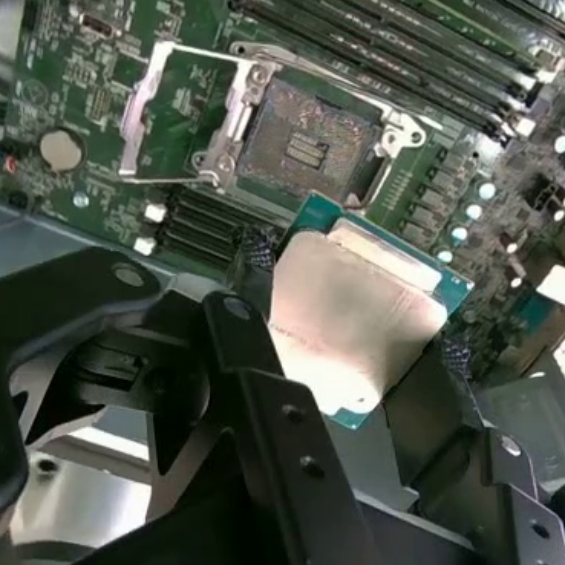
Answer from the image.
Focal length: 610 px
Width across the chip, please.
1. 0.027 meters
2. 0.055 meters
2.

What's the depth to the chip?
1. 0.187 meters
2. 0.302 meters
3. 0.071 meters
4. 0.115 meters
2.

